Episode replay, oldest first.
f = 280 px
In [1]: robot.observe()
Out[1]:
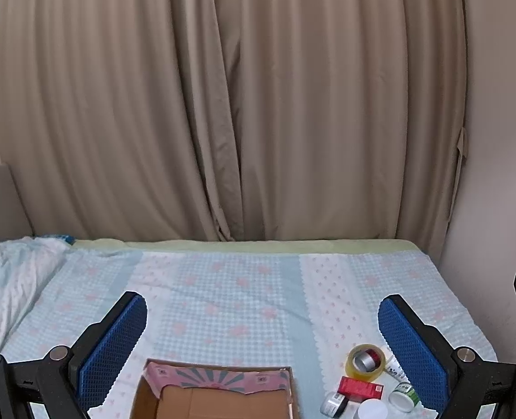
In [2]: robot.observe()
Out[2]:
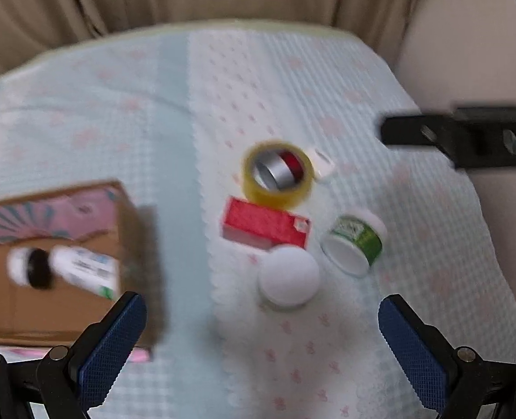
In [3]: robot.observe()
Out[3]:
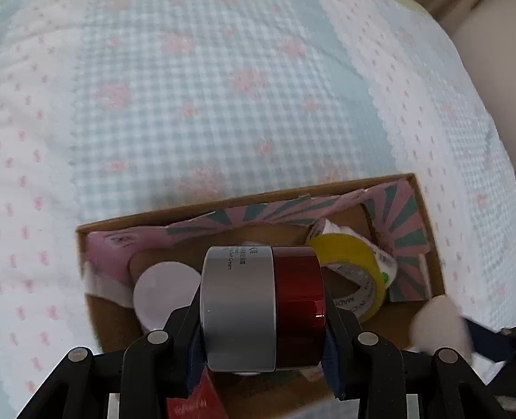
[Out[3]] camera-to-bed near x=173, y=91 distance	31.9 centimeters
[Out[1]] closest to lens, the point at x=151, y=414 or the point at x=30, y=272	the point at x=151, y=414
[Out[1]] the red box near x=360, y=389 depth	49.0 centimeters
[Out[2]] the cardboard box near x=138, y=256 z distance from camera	32.5 centimeters
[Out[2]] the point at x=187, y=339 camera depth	29.3 centimeters
